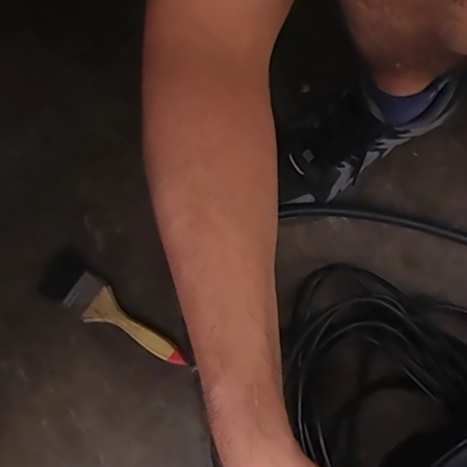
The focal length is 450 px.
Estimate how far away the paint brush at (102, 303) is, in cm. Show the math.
Edge pixels: (61, 251), (182, 366)
Actual span across the line of sight ≈ 18.6 cm
Span in pixels = √((182 − 61)² + (366 − 251)²) = 167 px
Distance from the camera = focal length × actual span / span in pixels = 450 × 18.6 / 167 = 50.1 cm
